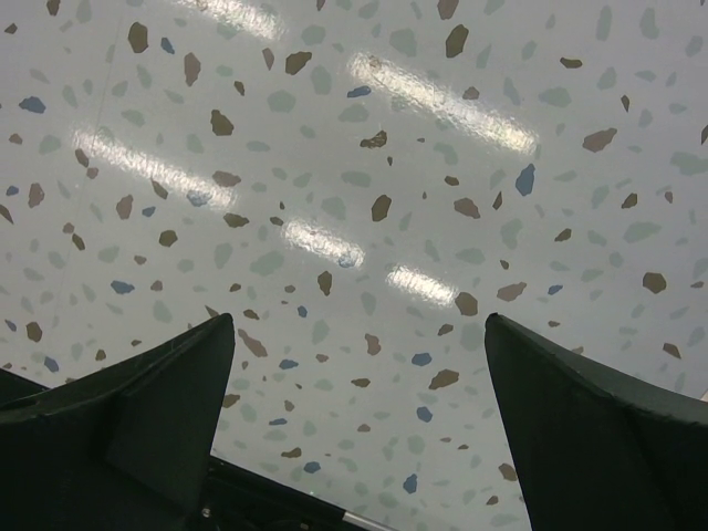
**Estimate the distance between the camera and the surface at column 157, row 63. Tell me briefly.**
Its depth is about 29.8 cm.

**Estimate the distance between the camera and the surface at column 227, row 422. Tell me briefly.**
Its depth is about 38.0 cm.

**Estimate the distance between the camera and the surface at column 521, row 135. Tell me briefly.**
Its depth is about 29.3 cm.

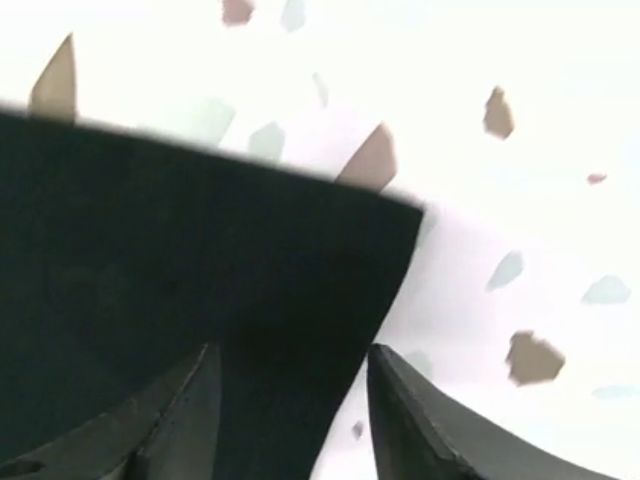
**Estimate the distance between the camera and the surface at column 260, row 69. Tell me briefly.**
Its depth is about 14.1 cm.

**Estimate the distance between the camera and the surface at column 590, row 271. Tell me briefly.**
Its depth is about 16.3 cm.

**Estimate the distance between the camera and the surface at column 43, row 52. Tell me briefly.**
Its depth is about 13.7 cm.

